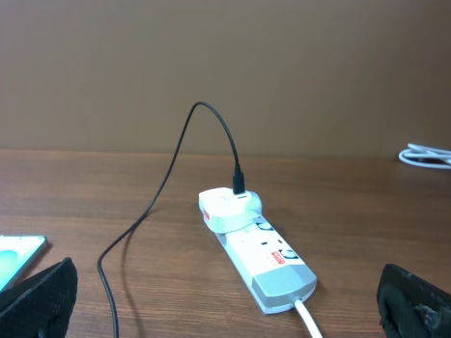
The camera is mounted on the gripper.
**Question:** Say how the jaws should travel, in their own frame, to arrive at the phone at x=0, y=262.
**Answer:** Left: 258 mm / down: 176 mm / forward: 199 mm

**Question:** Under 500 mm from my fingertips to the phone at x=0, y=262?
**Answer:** Yes

